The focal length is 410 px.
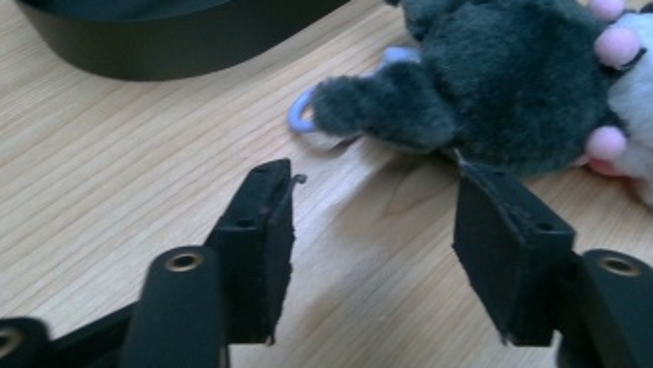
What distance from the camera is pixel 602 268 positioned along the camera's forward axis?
63mm

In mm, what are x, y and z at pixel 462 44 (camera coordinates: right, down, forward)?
(40, -41, 117)

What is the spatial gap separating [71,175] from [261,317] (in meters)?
0.120

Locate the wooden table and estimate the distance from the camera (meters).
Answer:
[76, 160], 0.159 meters

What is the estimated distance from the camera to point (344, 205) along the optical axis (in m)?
0.142

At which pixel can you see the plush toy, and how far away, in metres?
(521, 84), 0.110 metres

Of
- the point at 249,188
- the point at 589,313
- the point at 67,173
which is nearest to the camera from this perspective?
the point at 589,313

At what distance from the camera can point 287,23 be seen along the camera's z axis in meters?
0.183

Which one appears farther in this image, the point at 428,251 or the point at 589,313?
the point at 428,251

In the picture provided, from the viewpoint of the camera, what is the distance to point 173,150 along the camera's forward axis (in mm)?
158

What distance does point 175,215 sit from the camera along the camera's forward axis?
144 millimetres

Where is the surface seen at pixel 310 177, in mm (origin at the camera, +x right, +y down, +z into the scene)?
(-6, -2, 149)

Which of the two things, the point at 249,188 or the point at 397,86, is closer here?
the point at 249,188

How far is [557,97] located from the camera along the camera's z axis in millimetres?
109

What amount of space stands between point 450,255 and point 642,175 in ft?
0.207

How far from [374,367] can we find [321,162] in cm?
7.1

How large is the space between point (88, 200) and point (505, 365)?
14.6cm

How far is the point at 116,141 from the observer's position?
6.39 inches

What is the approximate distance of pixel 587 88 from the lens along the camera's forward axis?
4.31 inches
